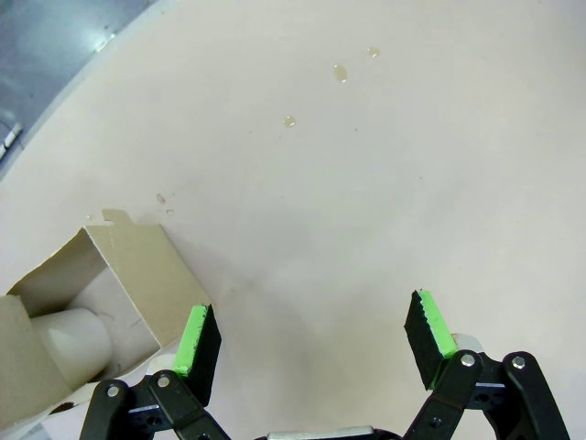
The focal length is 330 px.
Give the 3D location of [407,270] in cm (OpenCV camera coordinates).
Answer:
(9.5, 3.4, 24.5)

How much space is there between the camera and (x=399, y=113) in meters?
0.263

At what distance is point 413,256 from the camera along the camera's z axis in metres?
0.246

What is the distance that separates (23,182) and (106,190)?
118 mm

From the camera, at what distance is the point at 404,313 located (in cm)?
24.0

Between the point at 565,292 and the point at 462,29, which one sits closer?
the point at 565,292

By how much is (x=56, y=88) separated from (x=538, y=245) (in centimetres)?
136.7

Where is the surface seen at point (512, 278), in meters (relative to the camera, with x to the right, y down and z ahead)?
(0.196, 0.044, 0.239)

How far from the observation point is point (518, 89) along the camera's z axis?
262mm

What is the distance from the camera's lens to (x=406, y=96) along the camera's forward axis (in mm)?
265

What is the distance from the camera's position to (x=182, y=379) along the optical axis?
92 mm

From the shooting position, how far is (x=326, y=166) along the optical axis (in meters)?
0.259

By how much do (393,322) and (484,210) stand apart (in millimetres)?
123

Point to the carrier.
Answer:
[137,266]

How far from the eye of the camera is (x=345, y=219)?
0.252 metres

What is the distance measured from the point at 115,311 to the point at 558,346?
0.419 meters
